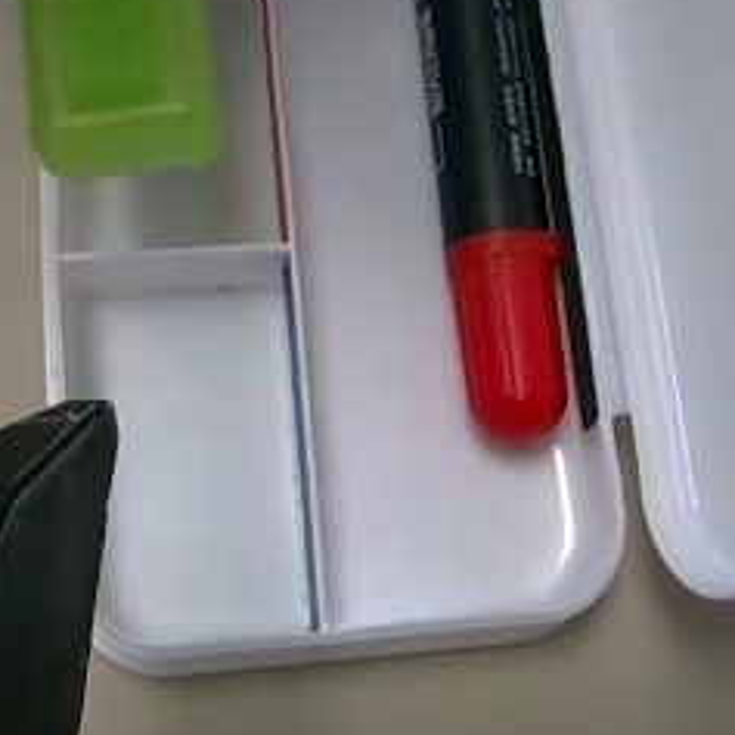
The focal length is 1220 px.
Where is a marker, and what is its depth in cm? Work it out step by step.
Pixel: (503, 252)
Endpoints: (430, 111), (532, 98)
Apparent size = √((532 − 430)² + (111 − 98)²) = 103 px
Actual size ≈ 1.7 cm
Depth = focal length × actual size ÷ apparent size = 1220 × 1.7 ÷ 103 = 20.1 cm
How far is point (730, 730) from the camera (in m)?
0.195
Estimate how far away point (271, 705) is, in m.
0.186
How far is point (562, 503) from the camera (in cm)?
20.0
